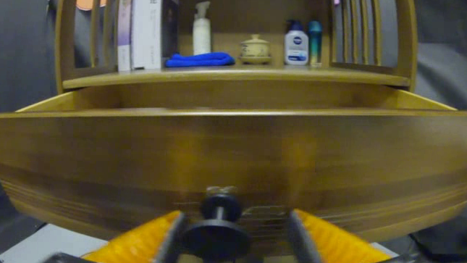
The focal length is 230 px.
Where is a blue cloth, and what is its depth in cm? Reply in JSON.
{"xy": [200, 59], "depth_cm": 46.7}
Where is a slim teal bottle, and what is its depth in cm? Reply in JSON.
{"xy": [316, 43], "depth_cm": 56.8}
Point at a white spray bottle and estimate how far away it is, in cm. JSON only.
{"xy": [202, 28], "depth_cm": 53.5}
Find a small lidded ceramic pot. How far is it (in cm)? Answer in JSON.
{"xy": [255, 48], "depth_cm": 52.2}
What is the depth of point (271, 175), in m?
0.138
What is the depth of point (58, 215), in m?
0.157
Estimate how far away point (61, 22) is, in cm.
23.7
